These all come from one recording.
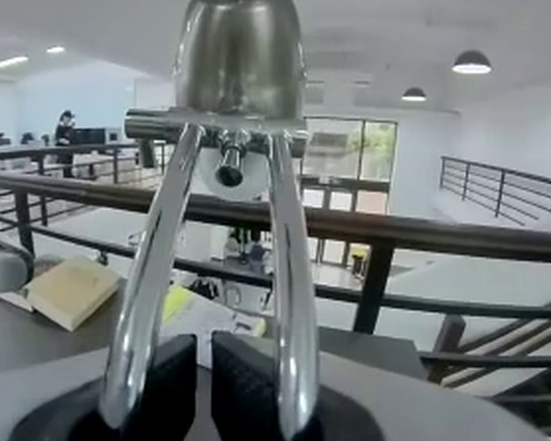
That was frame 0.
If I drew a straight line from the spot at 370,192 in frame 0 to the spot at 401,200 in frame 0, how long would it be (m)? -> ~0.97 meters
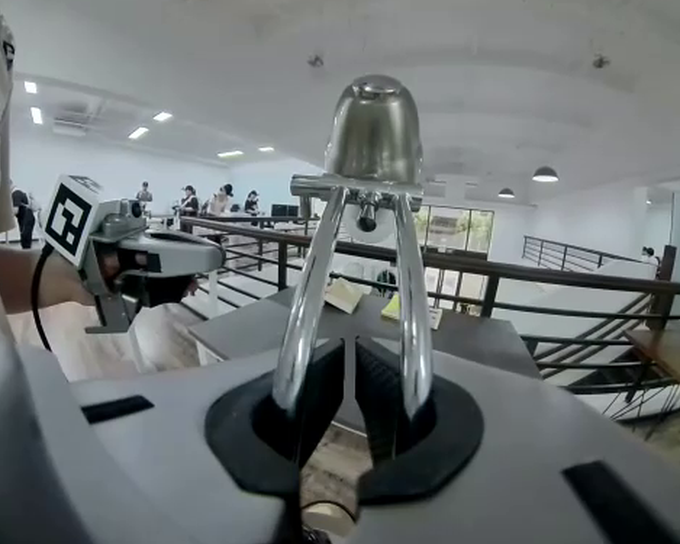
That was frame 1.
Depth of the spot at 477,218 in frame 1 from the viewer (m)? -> ~7.91 meters
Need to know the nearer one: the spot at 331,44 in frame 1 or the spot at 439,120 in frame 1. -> The spot at 331,44 in frame 1
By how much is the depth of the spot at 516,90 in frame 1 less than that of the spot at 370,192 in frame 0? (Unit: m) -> 6.83 meters
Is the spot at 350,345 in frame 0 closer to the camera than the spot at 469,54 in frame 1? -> Yes
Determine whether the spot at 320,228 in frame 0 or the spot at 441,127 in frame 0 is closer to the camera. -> The spot at 320,228 in frame 0
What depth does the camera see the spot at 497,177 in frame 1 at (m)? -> ~6.44 meters
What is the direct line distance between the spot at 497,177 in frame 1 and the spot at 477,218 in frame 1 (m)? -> ~1.91 meters
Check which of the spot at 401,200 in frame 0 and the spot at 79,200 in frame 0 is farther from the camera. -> The spot at 401,200 in frame 0
